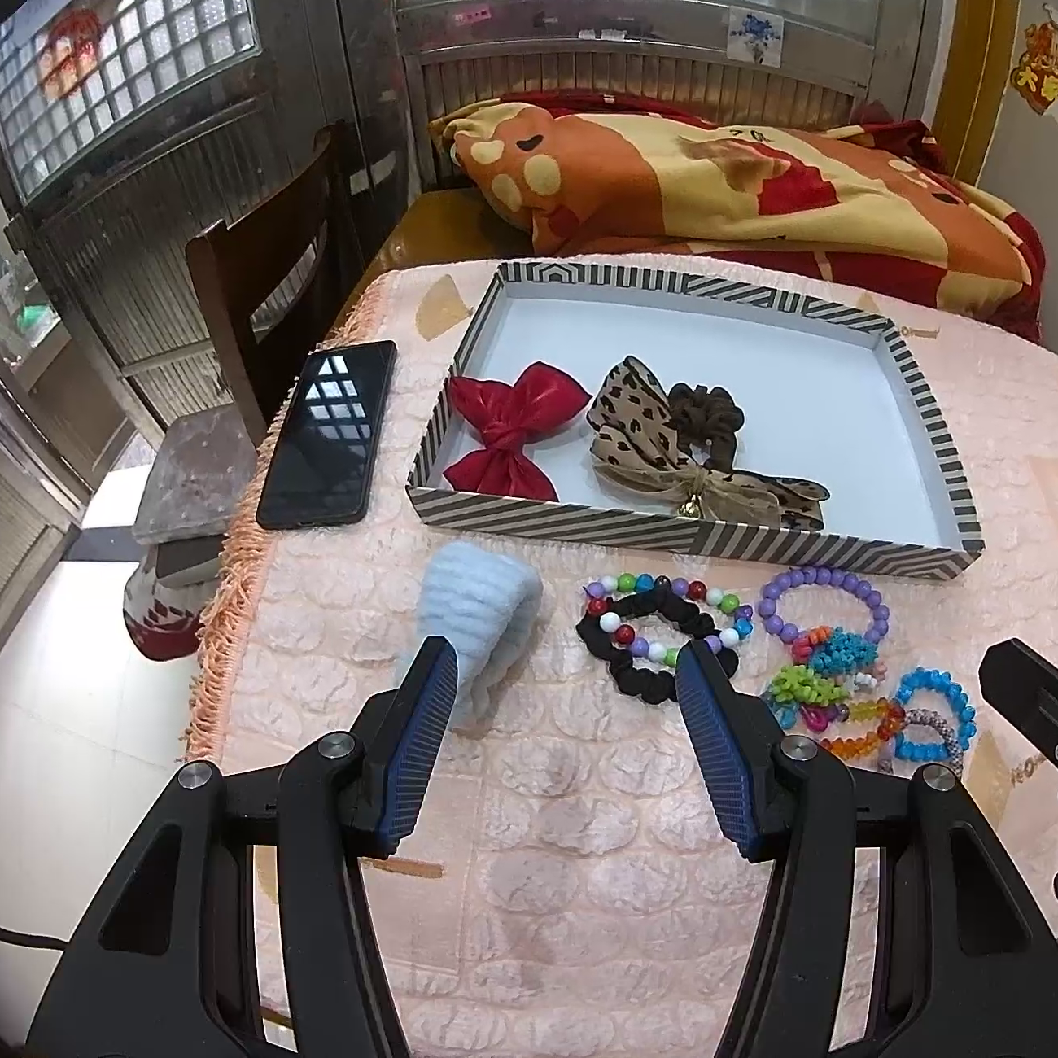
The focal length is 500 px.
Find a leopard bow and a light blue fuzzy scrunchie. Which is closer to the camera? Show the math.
Leopard bow: at (652, 443), depth ≈ 25.8 cm
Light blue fuzzy scrunchie: at (478, 618), depth ≈ 20.1 cm
Comparison: 20.1 < 25.8
Closer: light blue fuzzy scrunchie
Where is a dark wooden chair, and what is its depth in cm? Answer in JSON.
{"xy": [270, 269], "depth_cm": 36.5}
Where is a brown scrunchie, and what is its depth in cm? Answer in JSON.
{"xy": [705, 411], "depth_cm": 28.3}
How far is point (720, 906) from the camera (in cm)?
16.8
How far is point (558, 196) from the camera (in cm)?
33.7
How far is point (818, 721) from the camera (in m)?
0.210
